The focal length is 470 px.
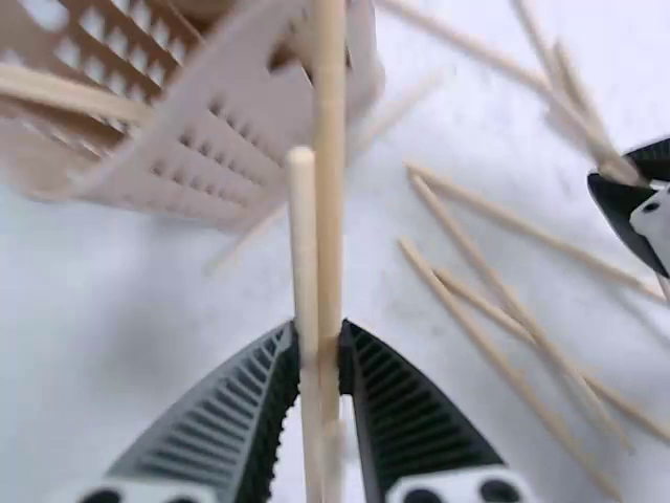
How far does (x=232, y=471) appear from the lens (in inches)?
3.13

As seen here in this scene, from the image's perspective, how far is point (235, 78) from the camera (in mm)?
164

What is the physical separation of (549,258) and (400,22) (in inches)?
6.42

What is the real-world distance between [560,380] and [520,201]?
10.6 centimetres

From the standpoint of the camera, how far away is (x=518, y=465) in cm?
27.6

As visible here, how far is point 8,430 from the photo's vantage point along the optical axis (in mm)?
323

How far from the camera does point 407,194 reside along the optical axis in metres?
0.28

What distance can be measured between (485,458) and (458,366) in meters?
0.21

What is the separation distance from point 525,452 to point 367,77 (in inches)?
9.13

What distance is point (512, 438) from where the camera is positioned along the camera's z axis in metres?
0.28

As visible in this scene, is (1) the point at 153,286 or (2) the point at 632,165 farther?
(1) the point at 153,286

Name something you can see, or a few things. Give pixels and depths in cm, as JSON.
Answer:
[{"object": "basket", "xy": [200, 147], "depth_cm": 18.1}]

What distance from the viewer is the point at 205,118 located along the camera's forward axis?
169 mm

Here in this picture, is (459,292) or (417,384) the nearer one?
(417,384)

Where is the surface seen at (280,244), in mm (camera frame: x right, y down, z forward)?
(-35, -5, 294)

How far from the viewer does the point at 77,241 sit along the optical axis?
313 mm

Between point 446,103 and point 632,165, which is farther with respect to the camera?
point 446,103

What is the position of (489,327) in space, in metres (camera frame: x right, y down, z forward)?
(0.090, 0.044, 0.279)
